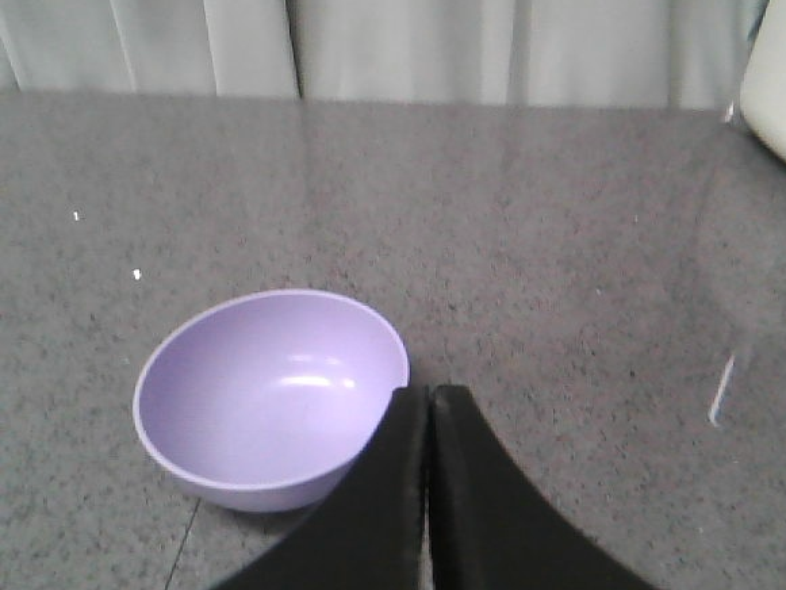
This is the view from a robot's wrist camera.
The depth of the bowl is 0.38 metres.
With respect to the fingers, the bowl is located on the left.
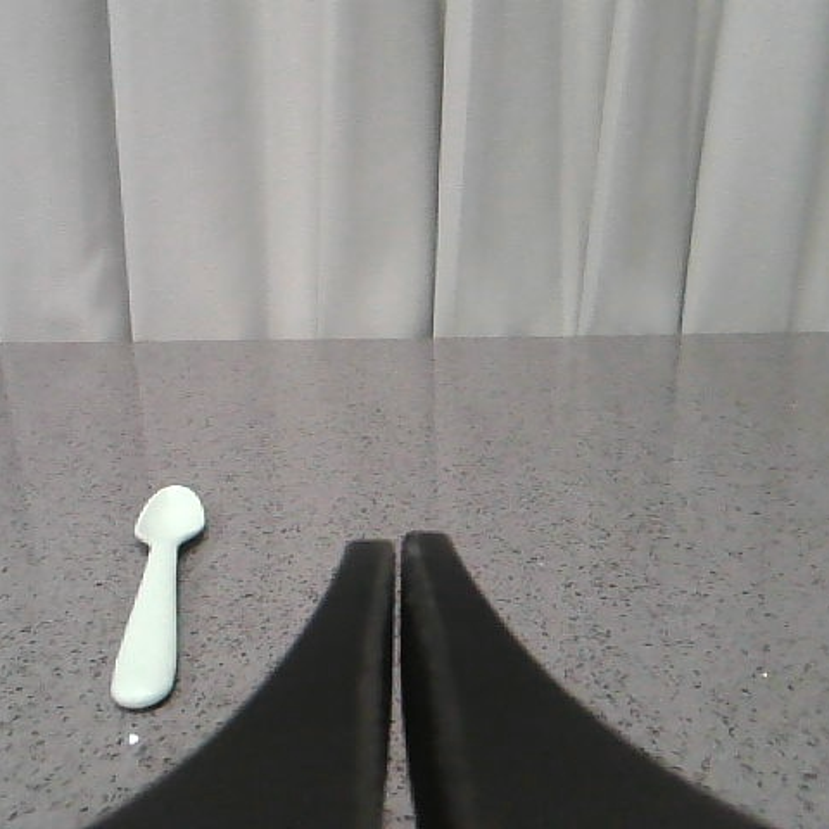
The depth of the spoon is 0.42 metres.
With respect to the fingers, the spoon is located on the left.
